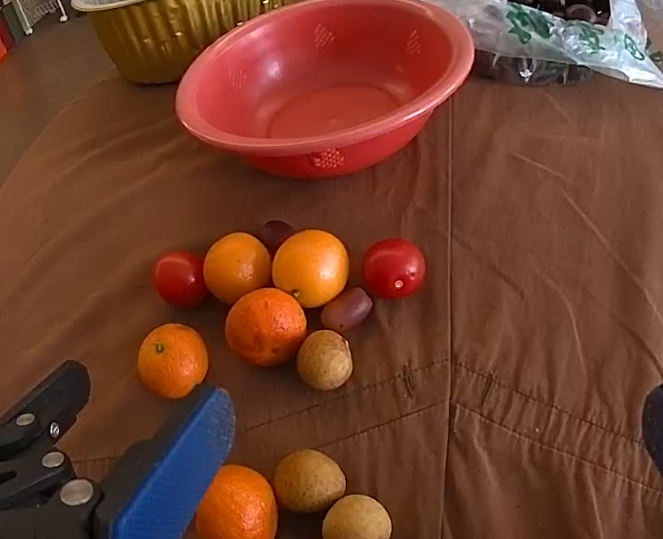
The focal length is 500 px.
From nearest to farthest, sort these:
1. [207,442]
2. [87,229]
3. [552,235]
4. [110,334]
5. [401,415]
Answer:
[207,442]
[401,415]
[552,235]
[110,334]
[87,229]

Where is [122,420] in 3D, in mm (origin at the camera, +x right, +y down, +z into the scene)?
(-112, 78, 237)

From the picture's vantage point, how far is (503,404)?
0.202 meters

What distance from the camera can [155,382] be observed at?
22.6cm

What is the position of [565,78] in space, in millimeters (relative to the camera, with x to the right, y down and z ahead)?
(168, -143, 318)

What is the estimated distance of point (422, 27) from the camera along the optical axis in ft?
1.062

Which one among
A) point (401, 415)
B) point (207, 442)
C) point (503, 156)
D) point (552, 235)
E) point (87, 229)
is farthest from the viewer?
point (87, 229)

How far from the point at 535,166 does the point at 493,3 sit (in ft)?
0.404

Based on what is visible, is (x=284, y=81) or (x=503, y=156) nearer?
(x=503, y=156)

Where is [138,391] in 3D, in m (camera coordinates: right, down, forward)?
(-0.105, 0.064, 0.245)

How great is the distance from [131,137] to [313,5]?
18.6 cm

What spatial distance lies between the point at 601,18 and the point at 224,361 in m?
0.386

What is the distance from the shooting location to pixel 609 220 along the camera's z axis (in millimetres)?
247

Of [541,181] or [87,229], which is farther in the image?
[87,229]

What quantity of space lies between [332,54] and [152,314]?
24.2cm

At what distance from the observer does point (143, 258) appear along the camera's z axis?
0.301m

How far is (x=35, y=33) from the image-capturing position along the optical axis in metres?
2.309

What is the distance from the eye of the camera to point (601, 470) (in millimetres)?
172

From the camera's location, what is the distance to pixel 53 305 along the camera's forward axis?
0.297 metres

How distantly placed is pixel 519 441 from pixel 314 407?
9.3 centimetres

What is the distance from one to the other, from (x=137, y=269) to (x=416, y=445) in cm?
19.8

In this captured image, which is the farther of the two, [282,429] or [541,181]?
[541,181]

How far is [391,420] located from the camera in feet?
0.687
